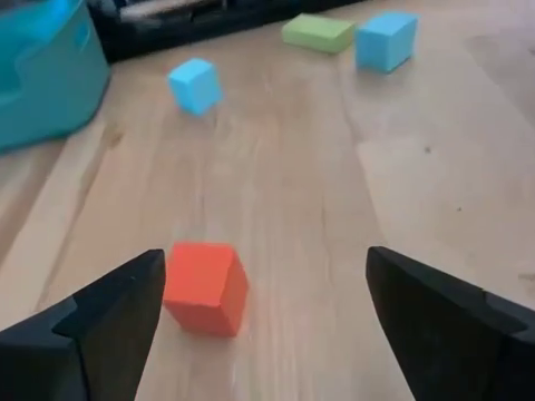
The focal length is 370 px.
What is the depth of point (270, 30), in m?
0.37
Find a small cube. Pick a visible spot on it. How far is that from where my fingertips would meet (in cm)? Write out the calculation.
Where the fingertips would meet: at (264, 264), depth ≈ 10.9 cm
Small cube: at (203, 286), depth ≈ 15.0 cm
Ahead = object depth − fingertip depth = 15.0 − 10.9 = 4.1 cm
Right of the fingertips ≈ -2.1 cm
Down from the fingertips ≈ 1.6 cm
Total distance = √(ahead² + right² + down²) = √(4.1² + (-2.1)² + 1.6²) = 4.9 cm
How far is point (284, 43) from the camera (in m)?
0.34
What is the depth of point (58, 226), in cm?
24.8
